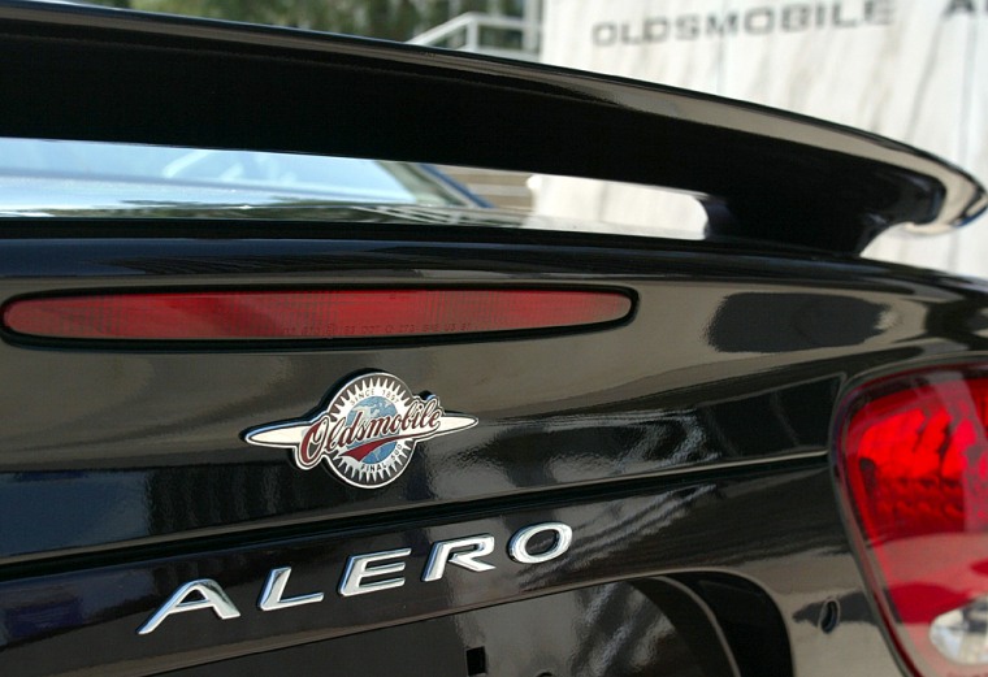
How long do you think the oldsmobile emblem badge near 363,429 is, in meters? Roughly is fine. Probably 0.10 meters.
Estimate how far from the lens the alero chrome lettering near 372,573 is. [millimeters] The alero chrome lettering near 372,573 sits about 779 millimeters away.
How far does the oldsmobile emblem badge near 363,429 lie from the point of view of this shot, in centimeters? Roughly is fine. Its depth is about 77 centimeters.
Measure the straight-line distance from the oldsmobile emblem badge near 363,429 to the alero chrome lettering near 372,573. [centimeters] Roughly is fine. My estimate is 7 centimeters.
